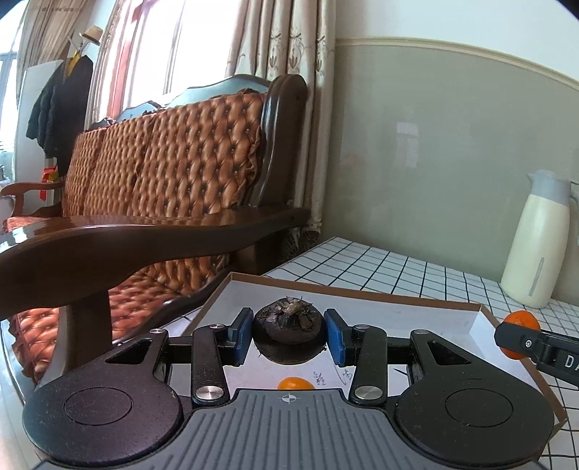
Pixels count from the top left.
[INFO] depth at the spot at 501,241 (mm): 501
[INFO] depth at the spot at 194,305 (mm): 496
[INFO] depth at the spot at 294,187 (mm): 695
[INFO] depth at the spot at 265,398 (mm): 59
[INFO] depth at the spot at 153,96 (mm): 1176
